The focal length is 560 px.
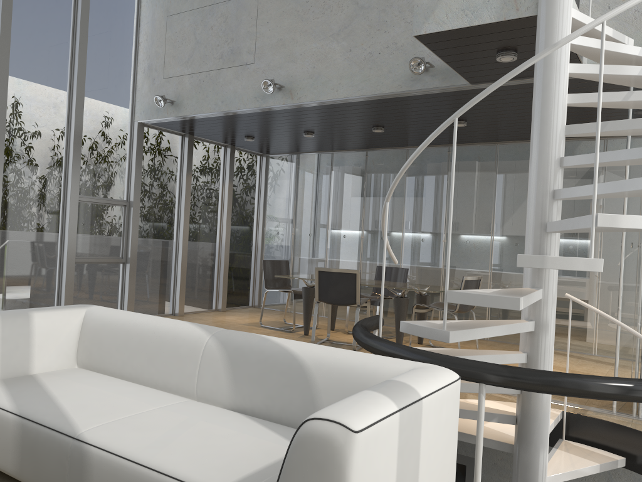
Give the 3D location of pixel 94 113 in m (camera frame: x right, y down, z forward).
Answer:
(-2.87, -1.62, 7.05)

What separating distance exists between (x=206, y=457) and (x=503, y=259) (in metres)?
6.18

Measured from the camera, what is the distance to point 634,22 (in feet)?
14.1

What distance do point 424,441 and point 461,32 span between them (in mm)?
2895

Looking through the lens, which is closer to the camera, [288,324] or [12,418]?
[12,418]

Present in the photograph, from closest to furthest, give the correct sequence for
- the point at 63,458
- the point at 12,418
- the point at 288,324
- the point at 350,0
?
the point at 63,458, the point at 12,418, the point at 350,0, the point at 288,324

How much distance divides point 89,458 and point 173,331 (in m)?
0.93

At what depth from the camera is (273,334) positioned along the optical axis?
7129 millimetres

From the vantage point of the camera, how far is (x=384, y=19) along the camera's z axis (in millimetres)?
5480

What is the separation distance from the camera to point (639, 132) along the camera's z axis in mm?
3205

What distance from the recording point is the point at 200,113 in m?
6.83

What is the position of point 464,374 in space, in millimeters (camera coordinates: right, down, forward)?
(657, 608, 2538)

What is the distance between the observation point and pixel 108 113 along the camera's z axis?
7226mm

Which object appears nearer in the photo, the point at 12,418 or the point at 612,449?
the point at 12,418

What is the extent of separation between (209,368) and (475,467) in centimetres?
134

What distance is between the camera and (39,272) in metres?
6.55

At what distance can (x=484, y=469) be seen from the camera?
5.61 meters

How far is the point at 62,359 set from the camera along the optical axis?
330 centimetres

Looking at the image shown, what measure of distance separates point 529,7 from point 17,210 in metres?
5.62

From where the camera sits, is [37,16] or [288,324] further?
[288,324]

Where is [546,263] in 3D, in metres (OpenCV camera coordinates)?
(1.02, 0.10, 2.52)

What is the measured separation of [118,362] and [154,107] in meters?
4.92

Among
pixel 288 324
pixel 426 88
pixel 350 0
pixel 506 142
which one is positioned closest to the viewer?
pixel 426 88
